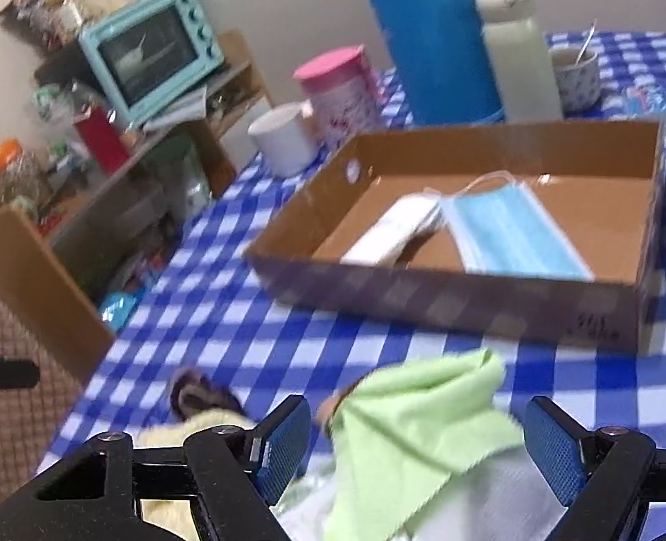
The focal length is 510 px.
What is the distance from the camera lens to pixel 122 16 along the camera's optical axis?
114.0 cm

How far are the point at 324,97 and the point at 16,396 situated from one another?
901 mm

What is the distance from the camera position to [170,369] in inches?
19.95

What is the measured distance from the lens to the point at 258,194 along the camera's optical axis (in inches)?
29.50

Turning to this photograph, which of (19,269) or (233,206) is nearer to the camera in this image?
(233,206)

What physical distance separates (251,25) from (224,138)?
0.36 m

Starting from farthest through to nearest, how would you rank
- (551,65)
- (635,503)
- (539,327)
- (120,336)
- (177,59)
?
(177,59), (120,336), (551,65), (539,327), (635,503)

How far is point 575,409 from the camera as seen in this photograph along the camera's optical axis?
0.955 feet

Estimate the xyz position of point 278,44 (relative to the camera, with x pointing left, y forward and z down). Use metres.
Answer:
(0.179, 1.428, -0.662)

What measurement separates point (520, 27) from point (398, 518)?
0.47 meters

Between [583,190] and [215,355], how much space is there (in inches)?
15.20

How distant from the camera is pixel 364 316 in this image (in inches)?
17.24

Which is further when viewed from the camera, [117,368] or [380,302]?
[117,368]

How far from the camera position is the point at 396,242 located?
1.502 feet

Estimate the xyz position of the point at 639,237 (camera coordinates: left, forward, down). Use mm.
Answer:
(-250, 373, -28)

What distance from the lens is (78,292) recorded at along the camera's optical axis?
95.9 centimetres

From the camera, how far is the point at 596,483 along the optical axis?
0.07m

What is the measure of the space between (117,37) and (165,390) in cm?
104.9

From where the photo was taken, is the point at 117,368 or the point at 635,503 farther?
the point at 117,368

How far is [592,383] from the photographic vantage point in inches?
11.76

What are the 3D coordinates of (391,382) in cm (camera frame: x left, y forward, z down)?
(-3.1, 28.1, 6.2)

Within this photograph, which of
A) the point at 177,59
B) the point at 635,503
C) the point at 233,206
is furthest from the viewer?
the point at 177,59

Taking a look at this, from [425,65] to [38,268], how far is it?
82.2 centimetres
